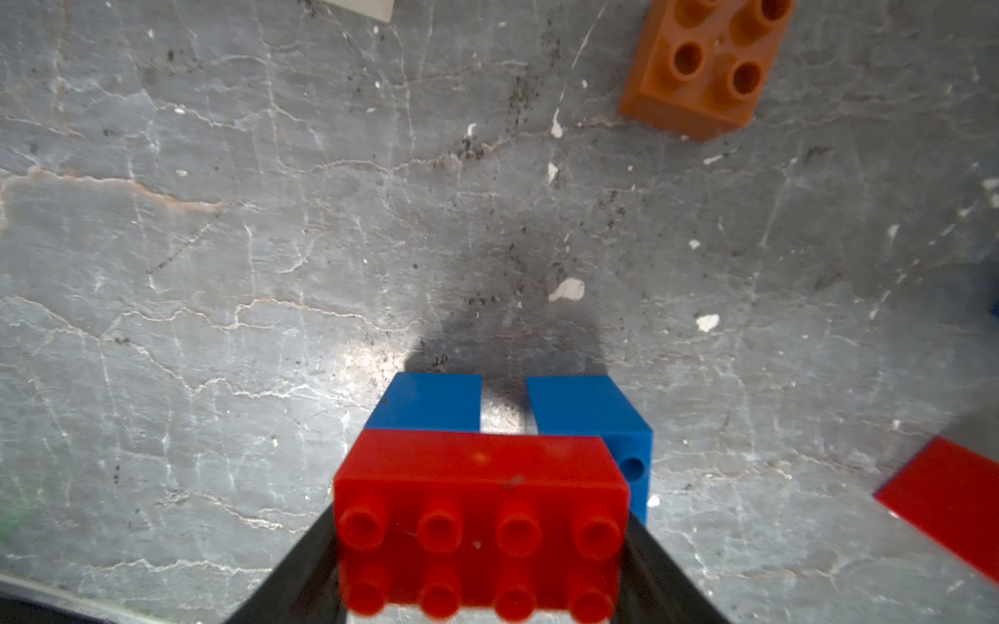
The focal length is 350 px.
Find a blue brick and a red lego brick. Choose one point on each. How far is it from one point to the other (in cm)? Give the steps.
Blue brick: at (577, 406), depth ≈ 11.4 cm
Red lego brick: at (476, 518), depth ≈ 7.6 cm
Difference across the image ≈ 3.5 cm
Depth difference = 11.4 - 7.6 = 3.8 cm
Total distance = sqrt(difference across the image^2 + depth difference^2) = sqrt(3.5^2 + 3.8^2) = 5.2 cm
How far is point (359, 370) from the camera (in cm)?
13.6
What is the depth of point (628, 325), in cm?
12.9
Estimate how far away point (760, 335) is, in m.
0.13
